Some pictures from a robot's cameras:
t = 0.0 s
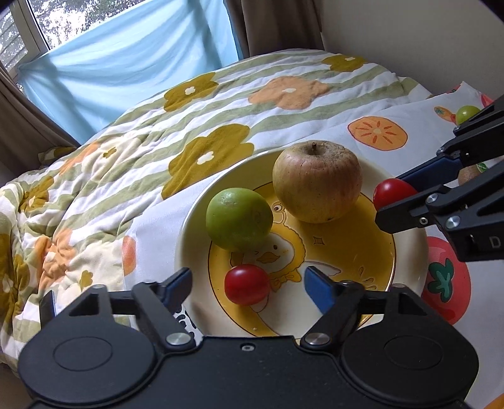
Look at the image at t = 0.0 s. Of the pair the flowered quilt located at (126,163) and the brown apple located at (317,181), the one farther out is the flowered quilt.
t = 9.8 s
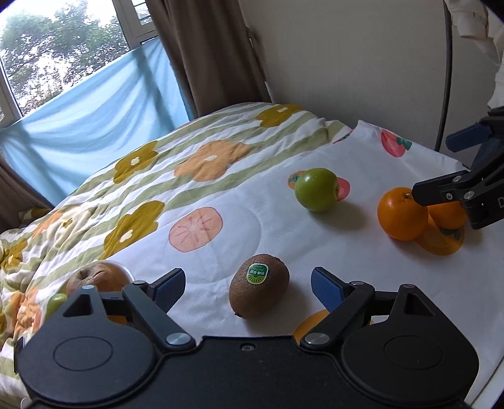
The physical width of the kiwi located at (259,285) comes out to 0.047 m.
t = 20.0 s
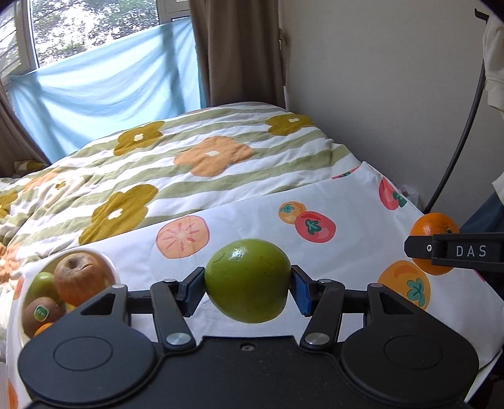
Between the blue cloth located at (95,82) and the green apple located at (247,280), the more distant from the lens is the blue cloth.
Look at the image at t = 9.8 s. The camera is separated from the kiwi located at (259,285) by 0.196 m.
